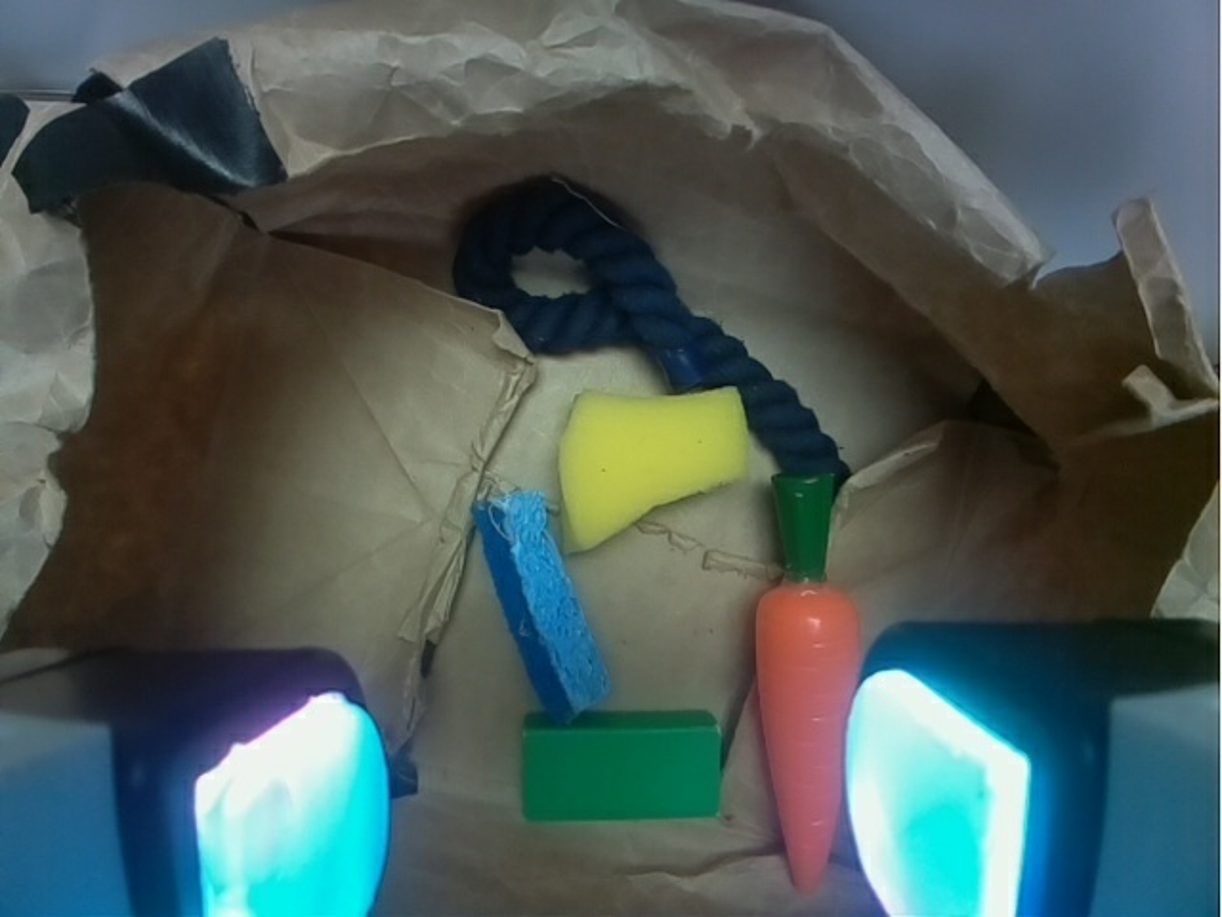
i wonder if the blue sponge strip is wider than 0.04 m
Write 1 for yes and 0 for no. 0
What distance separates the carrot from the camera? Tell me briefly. It's about 0.173 m away.
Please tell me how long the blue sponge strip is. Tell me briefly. It's 0.066 m long.
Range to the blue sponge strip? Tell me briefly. Roughly 0.175 m from the viewpoint.
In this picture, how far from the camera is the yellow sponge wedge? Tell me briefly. It's about 0.174 m away.
